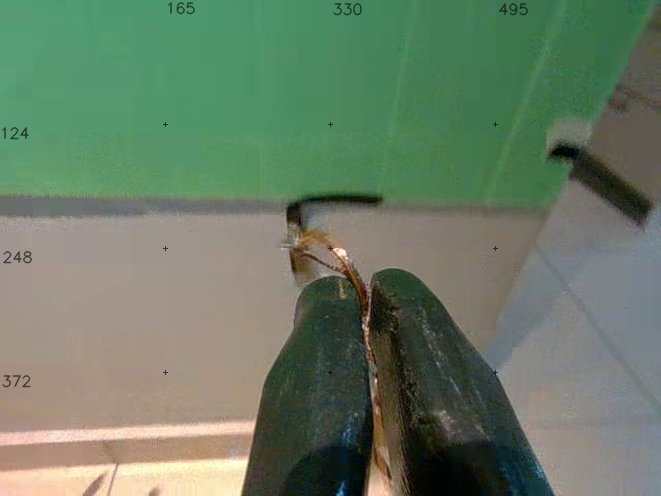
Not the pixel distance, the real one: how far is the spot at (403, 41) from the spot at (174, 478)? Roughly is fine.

roughly 74 cm

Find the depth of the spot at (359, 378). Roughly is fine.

roughly 6 cm

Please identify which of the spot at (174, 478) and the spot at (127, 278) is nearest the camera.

the spot at (127, 278)

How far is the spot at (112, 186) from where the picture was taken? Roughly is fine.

roughly 41 cm

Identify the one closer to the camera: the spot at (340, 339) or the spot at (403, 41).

the spot at (340, 339)

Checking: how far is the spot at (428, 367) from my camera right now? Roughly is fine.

roughly 6 cm

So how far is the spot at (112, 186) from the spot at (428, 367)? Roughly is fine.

roughly 42 cm

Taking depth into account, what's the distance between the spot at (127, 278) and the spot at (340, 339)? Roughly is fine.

roughly 48 cm

